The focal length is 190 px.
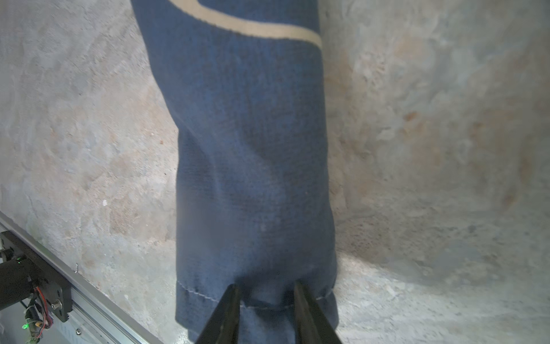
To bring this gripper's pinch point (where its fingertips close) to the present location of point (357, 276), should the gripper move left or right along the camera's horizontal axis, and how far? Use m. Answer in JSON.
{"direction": "right", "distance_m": 0.056}

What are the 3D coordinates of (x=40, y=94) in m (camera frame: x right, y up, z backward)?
(-0.278, 0.096, -0.235)

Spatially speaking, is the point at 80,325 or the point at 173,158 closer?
the point at 173,158

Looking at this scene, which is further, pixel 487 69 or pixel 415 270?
pixel 415 270

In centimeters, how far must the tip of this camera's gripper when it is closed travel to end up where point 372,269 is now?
6.7

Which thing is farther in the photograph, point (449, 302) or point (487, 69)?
point (449, 302)

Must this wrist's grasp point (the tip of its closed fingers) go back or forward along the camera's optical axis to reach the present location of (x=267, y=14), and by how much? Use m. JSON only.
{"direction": "back", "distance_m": 0.019}

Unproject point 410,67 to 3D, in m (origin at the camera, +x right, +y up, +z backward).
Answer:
(0.070, 0.051, -0.095)

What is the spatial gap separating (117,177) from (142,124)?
70 millimetres

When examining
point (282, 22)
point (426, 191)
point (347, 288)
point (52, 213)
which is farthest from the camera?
point (52, 213)

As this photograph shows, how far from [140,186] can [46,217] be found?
23.3cm

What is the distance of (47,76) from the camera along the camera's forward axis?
222mm

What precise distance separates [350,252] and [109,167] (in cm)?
24.4

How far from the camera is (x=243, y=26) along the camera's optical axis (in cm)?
7.6

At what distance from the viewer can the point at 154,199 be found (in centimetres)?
18.6

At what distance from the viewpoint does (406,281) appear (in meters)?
0.112

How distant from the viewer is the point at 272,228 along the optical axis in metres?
0.091

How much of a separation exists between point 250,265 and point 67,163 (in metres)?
0.288

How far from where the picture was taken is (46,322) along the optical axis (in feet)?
1.055

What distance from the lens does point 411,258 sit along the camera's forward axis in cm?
10.9

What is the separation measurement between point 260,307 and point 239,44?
112 mm

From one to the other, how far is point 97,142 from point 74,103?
0.163 ft

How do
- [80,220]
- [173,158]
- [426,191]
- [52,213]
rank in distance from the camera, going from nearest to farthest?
[426,191] < [173,158] < [80,220] < [52,213]

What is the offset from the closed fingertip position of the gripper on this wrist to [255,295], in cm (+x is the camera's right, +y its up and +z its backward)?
(-0.7, -0.4, -0.1)

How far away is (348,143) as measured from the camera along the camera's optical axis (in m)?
0.111

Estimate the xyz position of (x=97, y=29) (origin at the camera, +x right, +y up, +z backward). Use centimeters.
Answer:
(-15.8, 12.8, -17.7)

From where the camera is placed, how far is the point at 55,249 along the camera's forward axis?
0.979ft
